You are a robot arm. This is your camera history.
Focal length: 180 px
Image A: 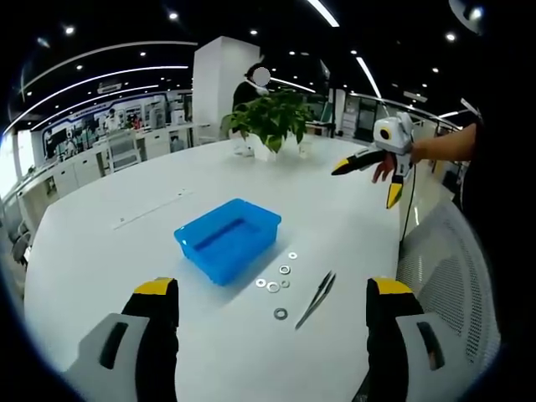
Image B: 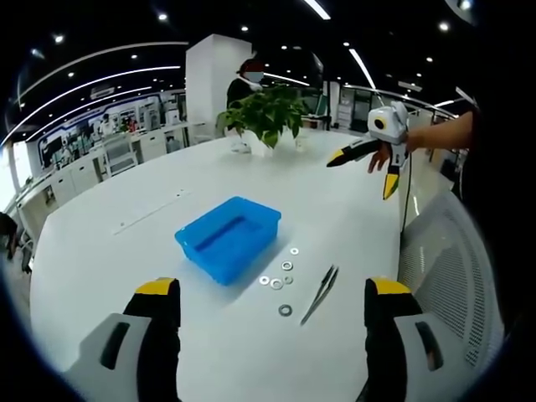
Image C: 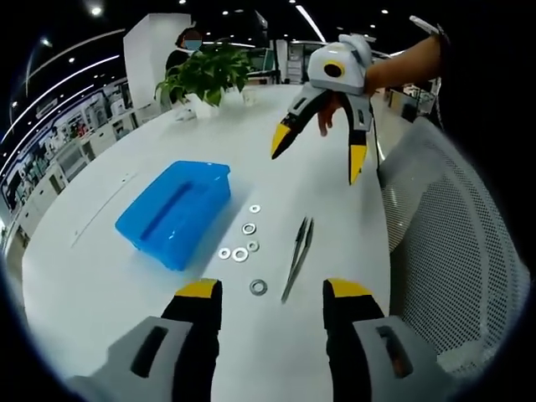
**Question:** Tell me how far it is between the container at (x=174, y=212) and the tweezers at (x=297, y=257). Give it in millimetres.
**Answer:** around 205 millimeters

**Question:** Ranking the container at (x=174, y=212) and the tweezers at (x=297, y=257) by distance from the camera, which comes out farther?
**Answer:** the container

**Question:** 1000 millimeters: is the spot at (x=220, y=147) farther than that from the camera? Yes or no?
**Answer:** no

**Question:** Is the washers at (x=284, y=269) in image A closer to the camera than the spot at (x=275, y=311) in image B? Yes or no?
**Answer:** no

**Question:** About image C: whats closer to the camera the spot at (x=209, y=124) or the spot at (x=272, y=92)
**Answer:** the spot at (x=209, y=124)

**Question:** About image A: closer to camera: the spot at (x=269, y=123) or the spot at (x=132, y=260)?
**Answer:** the spot at (x=132, y=260)

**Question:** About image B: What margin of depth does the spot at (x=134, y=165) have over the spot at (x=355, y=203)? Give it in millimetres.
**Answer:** around 1455 millimeters

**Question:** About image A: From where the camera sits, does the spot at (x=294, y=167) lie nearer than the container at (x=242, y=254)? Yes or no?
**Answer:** no

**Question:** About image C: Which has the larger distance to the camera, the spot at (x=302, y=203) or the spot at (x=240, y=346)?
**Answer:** the spot at (x=302, y=203)

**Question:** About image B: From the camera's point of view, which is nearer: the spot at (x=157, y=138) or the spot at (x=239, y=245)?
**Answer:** the spot at (x=239, y=245)

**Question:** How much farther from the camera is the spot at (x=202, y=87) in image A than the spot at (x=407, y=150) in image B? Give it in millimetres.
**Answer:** 2482 millimeters

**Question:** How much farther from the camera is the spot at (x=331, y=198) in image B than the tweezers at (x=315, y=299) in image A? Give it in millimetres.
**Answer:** 250 millimeters

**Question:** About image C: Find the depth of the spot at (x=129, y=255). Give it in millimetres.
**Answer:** around 198 millimeters

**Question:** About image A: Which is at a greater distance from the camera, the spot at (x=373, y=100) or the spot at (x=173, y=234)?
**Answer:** the spot at (x=373, y=100)

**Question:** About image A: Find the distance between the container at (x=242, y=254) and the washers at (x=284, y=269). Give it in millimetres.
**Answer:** around 77 millimeters

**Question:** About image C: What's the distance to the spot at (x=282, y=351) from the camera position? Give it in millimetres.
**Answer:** around 123 millimeters

